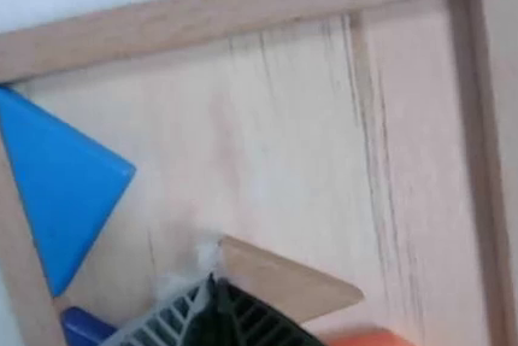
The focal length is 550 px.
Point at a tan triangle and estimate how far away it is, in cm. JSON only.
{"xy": [284, 277], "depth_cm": 11.9}
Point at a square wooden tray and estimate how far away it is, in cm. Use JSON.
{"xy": [224, 3], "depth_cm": 10.1}
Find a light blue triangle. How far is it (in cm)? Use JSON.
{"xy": [54, 182], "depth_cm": 11.0}
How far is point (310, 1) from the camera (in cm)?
10.1
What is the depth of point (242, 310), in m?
0.118
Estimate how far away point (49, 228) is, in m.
0.113
